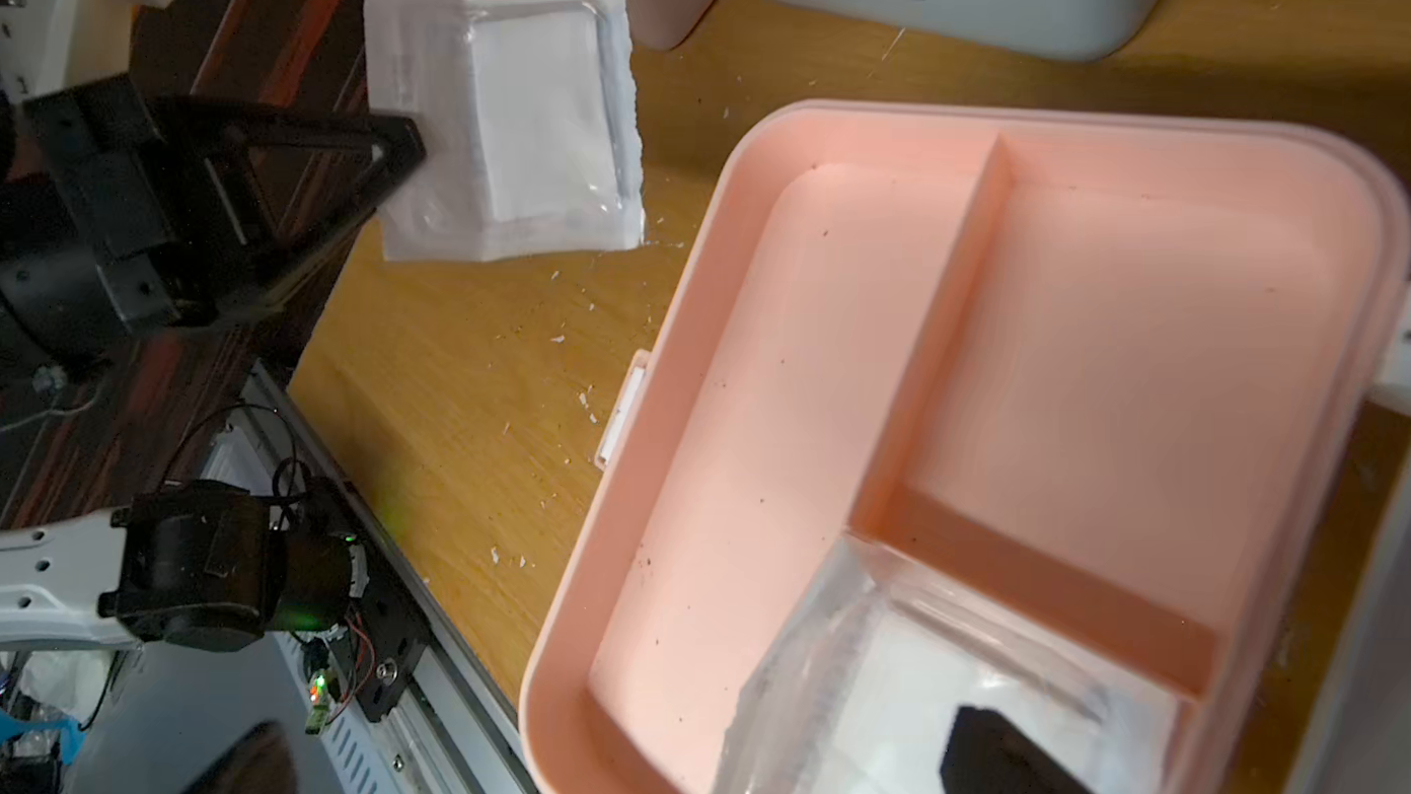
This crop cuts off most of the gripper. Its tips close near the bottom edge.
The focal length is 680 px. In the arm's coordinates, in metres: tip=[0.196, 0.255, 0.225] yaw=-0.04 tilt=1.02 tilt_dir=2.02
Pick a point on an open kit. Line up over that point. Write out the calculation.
Open kit: pixel (785, 446)
Where the gripper would land: (877, 715)
Error right in the image ~ -0.019 m
Error up in the image ~ 0.071 m
Image right, in the arm's axes = (cos(yaw), sin(yaw)) = (cos(-0.04), sin(-0.04)) = (0.999, -0.040)
Image up, in the arm's axes = (-sin(yaw), cos(yaw)) = (0.040, 0.999)
Move = error right * image right + error up * image up = -0.019 * (0.999, -0.040) + 0.071 * (0.040, 0.999) = (-0.016, 0.072) m
New position = tip + move = (0.196, 0.255) + (-0.016, 0.072) = (0.180, 0.327) m
Distance to move = sqrt((-0.016)**2 + 0.072**2) = 0.074 m
Lined up to begin with (within 0.02 m)? 0.074 >= 0.02, so no
